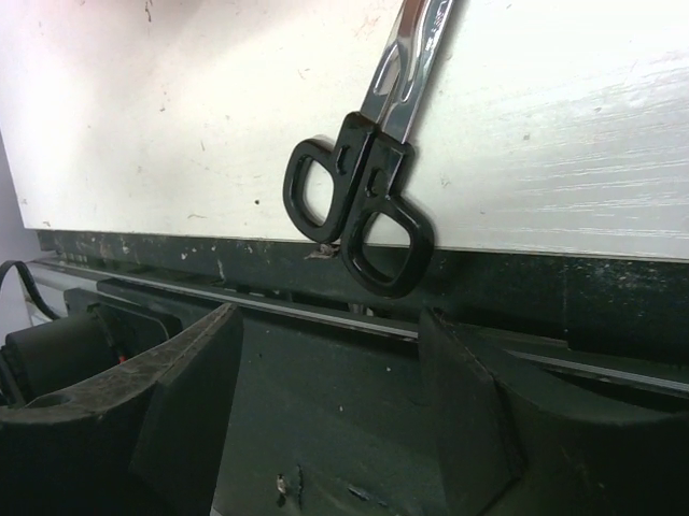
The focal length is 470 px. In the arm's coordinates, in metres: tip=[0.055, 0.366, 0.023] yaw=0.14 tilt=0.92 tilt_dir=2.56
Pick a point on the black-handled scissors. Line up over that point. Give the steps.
Black-handled scissors: pixel (362, 205)
Spot straight below the gripper: (380, 293)
Gap right in the image ≈ 0.002 m
Gap up in the image ≈ 0.034 m
Image right, in the arm's axes = (cos(yaw), sin(yaw)) = (cos(0.14), sin(0.14)) = (0.990, 0.140)
Image up, in the arm's axes = (-sin(yaw), cos(yaw)) = (-0.140, 0.990)
Move = gap right × image right + gap up × image up = 0.002 × (0.990, 0.140) + 0.034 × (-0.140, 0.990) = (-0.003, 0.034) m
Goal = tip + move = (0.055, 0.366) + (-0.003, 0.034) = (0.052, 0.400) m
Length of the move = √((-0.003)² + 0.034²) = 0.034 m
Lined up already (within 0.02 m)? 0.034 ≥ 0.02, so no
